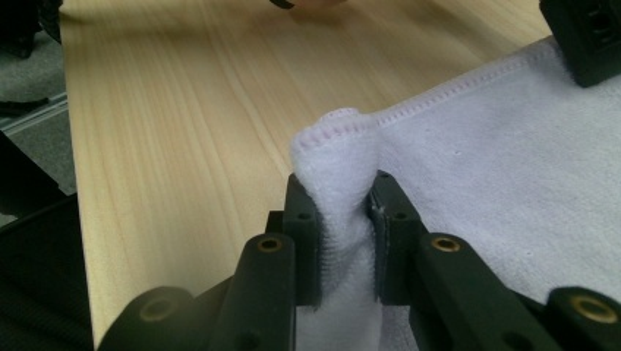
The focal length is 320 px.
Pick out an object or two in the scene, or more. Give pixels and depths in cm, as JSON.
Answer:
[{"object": "towel", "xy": [513, 168], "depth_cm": 9.8}]

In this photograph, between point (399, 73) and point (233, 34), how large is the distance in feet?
0.31

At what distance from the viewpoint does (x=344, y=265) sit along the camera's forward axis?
8.6cm

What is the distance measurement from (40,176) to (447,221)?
414 millimetres

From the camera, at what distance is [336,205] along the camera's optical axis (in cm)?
8.8

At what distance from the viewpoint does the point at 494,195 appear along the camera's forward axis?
95mm

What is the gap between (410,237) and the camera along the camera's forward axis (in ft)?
0.25

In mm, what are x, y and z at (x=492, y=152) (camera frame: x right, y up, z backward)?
(59, 7, -102)

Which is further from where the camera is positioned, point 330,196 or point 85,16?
point 85,16

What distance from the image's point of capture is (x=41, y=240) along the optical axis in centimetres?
26.9

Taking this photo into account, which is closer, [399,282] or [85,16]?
[399,282]

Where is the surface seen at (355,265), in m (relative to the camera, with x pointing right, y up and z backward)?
(0.012, -0.025, -0.086)

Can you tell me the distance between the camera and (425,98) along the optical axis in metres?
0.12

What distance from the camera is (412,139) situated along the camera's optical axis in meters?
0.11

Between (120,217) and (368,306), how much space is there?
0.347ft

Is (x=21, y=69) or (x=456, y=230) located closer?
(x=456, y=230)

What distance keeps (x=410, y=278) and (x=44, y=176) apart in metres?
0.42

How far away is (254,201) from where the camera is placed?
12.8 cm
